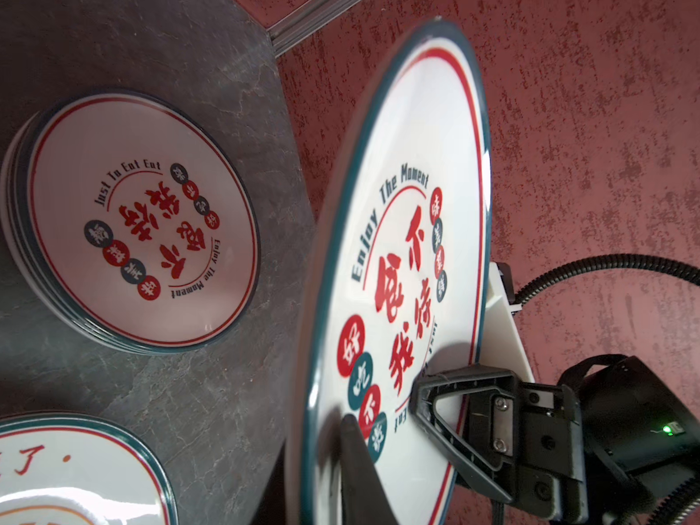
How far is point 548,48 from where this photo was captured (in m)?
0.481

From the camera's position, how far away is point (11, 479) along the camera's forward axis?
0.131m

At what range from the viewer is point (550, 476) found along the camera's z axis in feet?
0.539

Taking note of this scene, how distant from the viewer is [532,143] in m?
0.505

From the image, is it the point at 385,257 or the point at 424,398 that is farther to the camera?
the point at 424,398

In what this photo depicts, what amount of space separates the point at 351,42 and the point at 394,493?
65.0 cm

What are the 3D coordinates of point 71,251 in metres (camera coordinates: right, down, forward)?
(-0.177, -0.006, 0.175)

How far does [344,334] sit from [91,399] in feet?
0.714

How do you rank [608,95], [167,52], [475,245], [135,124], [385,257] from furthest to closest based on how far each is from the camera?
1. [608,95]
2. [167,52]
3. [135,124]
4. [475,245]
5. [385,257]

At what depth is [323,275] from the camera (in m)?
0.066

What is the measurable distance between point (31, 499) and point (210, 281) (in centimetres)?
17.3

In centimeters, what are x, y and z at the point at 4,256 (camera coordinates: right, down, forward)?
(-21.3, -0.3, 16.5)

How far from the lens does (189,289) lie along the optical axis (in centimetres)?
25.7

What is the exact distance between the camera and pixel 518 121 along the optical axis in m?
0.506

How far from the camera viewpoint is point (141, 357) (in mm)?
230

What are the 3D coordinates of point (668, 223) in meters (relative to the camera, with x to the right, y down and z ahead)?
(0.446, -0.051, 0.469)

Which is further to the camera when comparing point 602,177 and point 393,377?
point 602,177

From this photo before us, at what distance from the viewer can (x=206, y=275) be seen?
277 mm

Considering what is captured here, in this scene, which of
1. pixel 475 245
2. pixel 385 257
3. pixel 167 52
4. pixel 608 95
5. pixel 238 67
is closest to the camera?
pixel 385 257

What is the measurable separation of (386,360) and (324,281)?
6.9 cm

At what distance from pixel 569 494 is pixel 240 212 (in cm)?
32.5

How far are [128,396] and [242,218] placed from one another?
18.4cm
